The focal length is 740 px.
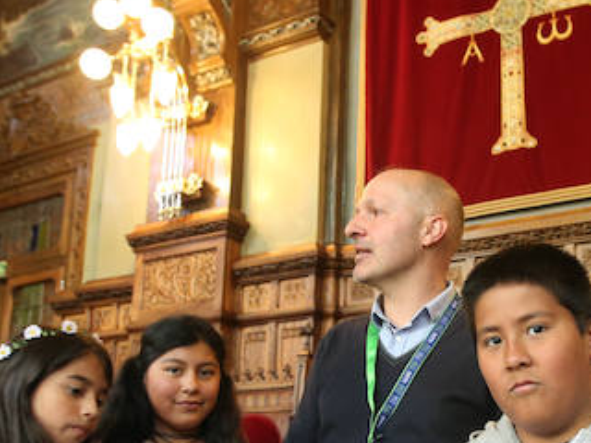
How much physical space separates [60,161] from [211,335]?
19.4 ft

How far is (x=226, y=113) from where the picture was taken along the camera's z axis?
19.2ft

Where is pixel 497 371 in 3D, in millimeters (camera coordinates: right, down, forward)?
(265, 196, 928)

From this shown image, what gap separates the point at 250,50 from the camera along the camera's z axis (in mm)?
6100

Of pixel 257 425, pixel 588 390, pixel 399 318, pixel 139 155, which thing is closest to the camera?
pixel 588 390

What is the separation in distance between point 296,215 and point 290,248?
0.93 feet

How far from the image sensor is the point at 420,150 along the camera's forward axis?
5211mm

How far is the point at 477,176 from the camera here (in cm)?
486

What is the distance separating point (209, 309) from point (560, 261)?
4494mm

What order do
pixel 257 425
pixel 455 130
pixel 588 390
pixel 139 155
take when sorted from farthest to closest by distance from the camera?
pixel 139 155
pixel 455 130
pixel 257 425
pixel 588 390

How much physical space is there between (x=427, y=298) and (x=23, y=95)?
709cm

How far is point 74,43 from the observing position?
763 centimetres

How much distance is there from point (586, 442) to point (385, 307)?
0.62 meters

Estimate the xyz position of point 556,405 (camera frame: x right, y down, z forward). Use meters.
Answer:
(0.33, 0.23, 0.88)

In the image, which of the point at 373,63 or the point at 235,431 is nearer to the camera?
the point at 235,431

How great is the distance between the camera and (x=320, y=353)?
1.49 meters

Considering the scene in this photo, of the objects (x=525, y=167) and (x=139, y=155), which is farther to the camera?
(x=139, y=155)

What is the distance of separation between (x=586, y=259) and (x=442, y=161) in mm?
1251

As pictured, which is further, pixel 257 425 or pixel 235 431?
pixel 257 425

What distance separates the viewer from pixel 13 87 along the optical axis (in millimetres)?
7886

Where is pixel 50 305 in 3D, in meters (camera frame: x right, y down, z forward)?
(-2.06, 0.77, 6.81)

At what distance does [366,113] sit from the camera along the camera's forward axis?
549 cm

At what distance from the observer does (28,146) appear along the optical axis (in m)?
7.55
